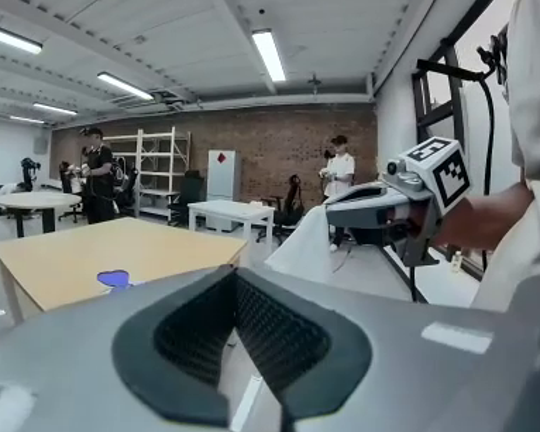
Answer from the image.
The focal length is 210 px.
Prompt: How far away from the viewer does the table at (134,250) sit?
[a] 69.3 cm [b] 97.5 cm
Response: b

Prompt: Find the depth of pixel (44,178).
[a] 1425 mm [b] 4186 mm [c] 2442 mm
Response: b

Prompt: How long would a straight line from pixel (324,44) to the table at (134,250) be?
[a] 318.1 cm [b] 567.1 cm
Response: a

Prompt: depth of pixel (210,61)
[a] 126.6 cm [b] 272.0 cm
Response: b

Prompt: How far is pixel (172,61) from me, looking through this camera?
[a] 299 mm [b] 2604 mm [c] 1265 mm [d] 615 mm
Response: b

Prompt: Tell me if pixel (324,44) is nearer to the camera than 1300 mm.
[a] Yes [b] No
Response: b

